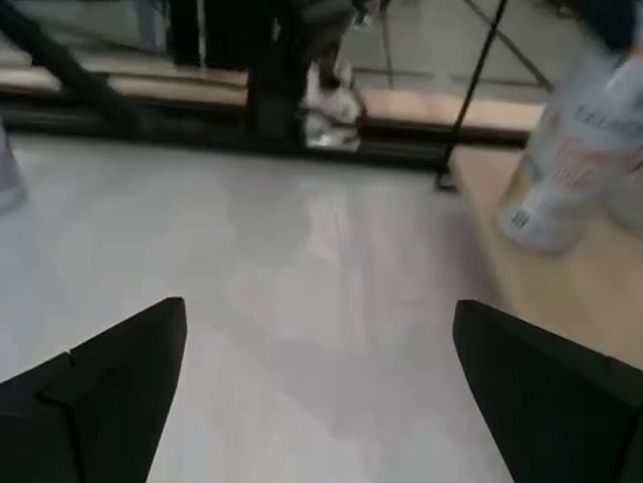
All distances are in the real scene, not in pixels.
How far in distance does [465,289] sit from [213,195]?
218mm

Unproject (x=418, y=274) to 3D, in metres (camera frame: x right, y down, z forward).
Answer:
(0.073, 0.025, 0.351)

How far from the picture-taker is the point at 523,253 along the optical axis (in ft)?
1.04

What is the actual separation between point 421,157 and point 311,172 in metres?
0.11

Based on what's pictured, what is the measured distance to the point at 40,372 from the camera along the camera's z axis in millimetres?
62

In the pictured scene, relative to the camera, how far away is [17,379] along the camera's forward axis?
61 mm

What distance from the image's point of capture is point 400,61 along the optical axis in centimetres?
265.5

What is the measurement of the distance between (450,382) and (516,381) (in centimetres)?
21.6

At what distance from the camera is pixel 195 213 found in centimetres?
36.2

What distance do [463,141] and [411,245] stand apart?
0.16 metres

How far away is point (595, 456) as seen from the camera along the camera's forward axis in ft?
0.23

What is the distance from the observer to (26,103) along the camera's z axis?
0.42 metres

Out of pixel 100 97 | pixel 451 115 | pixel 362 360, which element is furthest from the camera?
pixel 451 115

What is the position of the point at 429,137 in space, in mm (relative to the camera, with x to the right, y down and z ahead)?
(110, -107, 472)

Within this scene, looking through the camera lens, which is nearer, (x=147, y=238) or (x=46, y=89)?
(x=147, y=238)

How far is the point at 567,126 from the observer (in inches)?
10.54

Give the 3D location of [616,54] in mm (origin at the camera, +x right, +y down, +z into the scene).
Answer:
(145, -93, 233)

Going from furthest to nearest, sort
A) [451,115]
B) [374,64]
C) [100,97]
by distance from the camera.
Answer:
[374,64] → [451,115] → [100,97]

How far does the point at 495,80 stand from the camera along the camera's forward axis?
2.72 metres

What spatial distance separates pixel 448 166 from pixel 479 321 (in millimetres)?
364

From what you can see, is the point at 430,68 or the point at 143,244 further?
the point at 430,68

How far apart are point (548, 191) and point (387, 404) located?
16.7 centimetres

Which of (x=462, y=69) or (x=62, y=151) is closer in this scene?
(x=62, y=151)
